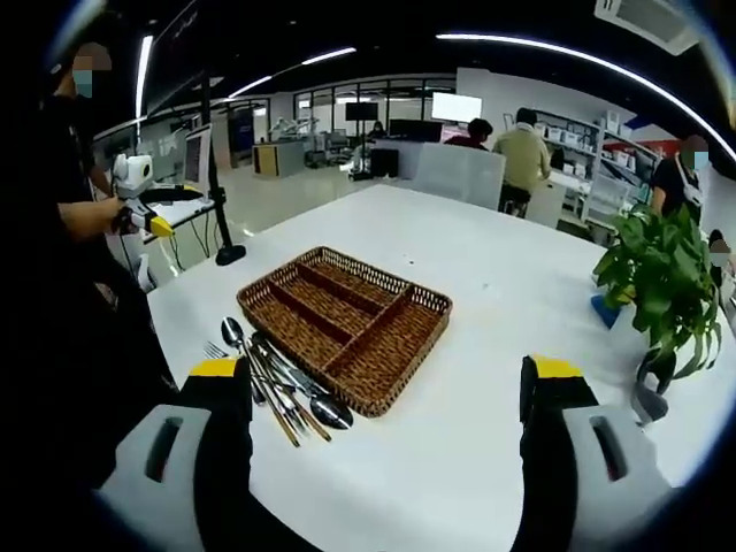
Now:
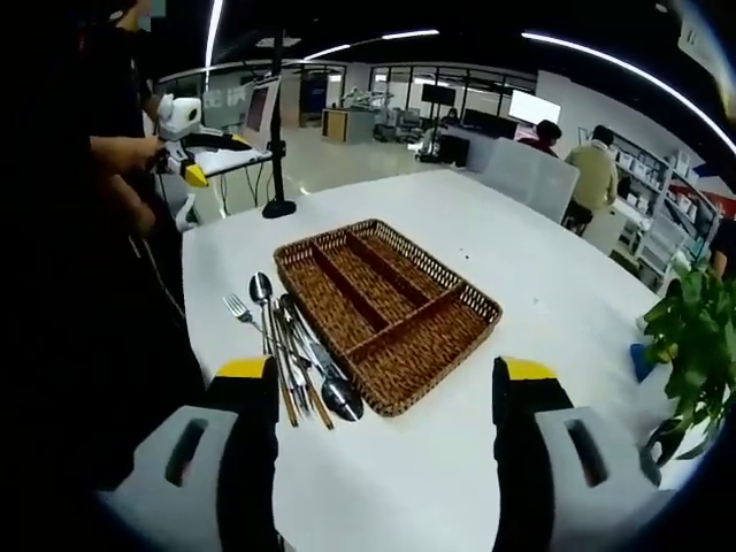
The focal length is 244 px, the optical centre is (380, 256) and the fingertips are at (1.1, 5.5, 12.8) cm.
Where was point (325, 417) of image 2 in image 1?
[321, 432]
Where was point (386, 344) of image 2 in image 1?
[356, 354]
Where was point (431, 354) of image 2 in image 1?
[398, 354]
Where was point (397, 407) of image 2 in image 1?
[379, 405]
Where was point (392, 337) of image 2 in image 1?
[359, 347]
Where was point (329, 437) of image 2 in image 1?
[329, 449]
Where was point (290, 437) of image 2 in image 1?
[295, 457]
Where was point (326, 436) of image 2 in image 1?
[326, 449]
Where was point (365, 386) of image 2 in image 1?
[346, 394]
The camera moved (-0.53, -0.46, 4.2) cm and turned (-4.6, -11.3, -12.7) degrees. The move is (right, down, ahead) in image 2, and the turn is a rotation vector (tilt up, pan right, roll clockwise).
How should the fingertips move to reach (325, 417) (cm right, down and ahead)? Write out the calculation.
In image 1: (321, 432)
Lens distortion: too large to triangulate
Depth ≈ 24.6 cm
Right of the camera ≈ -6.8 cm
Down from the camera ≈ 19.9 cm
Offset = (right, down, depth) − fingertips = (-6.8, 19.9, 24.6) − (1.1, 5.5, 12.8) = (-7.9, 14.4, 11.8) cm
Between the fingers? no
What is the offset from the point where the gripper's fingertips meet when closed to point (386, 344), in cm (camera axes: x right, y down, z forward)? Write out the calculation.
In image 1: (356, 354)
Lens distortion: too large to triangulate
Depth ≈ 34.5 cm
Right of the camera ≈ 1.0 cm
Down from the camera ≈ 13.1 cm
Offset = (right, down, depth) − fingertips = (1.0, 13.1, 34.5) − (1.1, 5.5, 12.8) = (-0.1, 7.6, 21.7) cm
Between the fingers? no
